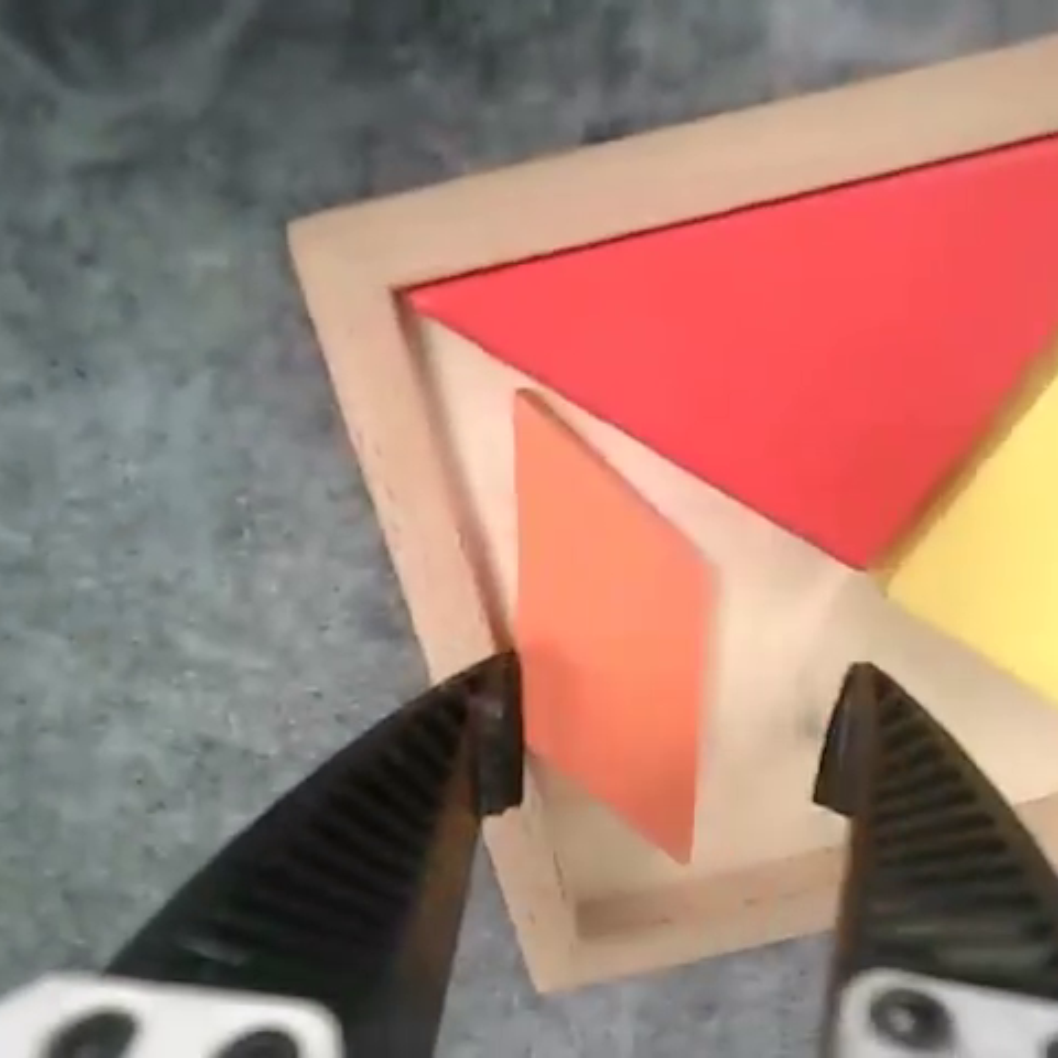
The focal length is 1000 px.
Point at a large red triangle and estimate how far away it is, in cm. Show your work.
Pixel: (832, 353)
Edge pixels: (810, 195), (892, 543)
Apparent span = sqrt((892 - 810)^2 + (543 - 195)^2) = 358 px
Actual span ≈ 4.9 cm
Depth = focal length * actual span / apparent span = 1000 * 4.9 / 358 = 13.7 cm
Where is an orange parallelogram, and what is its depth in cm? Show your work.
Pixel: (611, 640)
Edge pixels: (514, 628), (710, 628)
Apparent span = 710 - 514 = 196 px
Actual span ≈ 2.9 cm
Depth = focal length * actual span / apparent span = 1000 * 2.9 / 196 = 14.8 cm
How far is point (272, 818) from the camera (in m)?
0.095
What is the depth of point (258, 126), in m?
0.119
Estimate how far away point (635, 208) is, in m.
0.118
